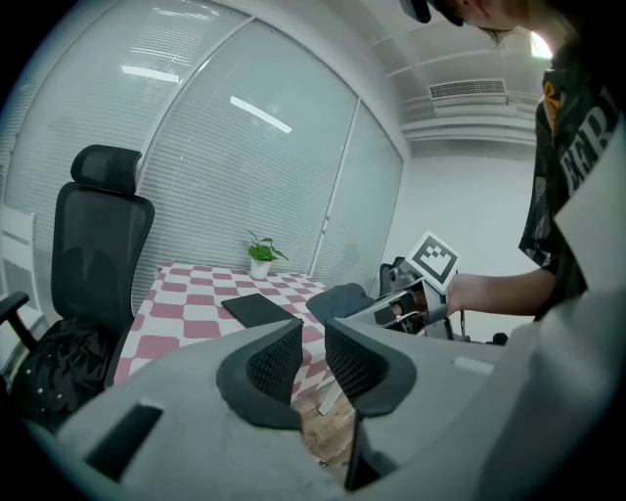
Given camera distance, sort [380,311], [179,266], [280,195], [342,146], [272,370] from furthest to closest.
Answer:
[342,146]
[280,195]
[179,266]
[380,311]
[272,370]

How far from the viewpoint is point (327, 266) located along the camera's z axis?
46.84 inches

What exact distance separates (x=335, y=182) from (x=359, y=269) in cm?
91.4

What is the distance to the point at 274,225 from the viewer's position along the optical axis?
33.19 inches

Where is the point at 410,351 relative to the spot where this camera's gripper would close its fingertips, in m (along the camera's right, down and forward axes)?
(0.040, -0.003, -0.053)

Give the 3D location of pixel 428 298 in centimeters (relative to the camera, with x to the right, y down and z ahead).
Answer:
(14.0, 6.0, 14.8)

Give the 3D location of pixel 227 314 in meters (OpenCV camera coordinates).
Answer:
(-0.244, 0.185, 0.363)

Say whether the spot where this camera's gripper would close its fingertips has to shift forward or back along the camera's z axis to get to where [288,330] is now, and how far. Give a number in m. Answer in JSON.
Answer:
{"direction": "back", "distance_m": 0.018}

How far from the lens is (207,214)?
0.62m

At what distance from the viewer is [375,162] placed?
4.196 feet

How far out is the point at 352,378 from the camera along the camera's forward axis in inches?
2.92

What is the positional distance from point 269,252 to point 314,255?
0.43 metres

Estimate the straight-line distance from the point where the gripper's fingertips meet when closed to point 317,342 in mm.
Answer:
322

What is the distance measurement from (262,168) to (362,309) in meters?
0.81

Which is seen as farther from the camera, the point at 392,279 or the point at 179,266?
the point at 179,266

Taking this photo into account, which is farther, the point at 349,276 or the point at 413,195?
the point at 413,195

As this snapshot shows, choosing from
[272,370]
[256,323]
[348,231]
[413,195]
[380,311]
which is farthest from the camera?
[413,195]

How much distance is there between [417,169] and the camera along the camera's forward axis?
1698 mm

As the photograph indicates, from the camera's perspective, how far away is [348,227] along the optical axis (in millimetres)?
1237

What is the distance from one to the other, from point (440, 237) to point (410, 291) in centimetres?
187.2

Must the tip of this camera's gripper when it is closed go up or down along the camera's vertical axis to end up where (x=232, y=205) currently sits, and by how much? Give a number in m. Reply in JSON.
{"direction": "up", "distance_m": 0.274}

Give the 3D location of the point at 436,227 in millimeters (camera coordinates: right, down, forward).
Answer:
(1481, -265, 1469)

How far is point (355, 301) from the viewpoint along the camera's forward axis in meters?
0.21

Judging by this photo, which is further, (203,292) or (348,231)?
(348,231)

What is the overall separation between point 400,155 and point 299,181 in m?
1.63

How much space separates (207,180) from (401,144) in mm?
2230

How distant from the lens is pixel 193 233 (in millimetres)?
592
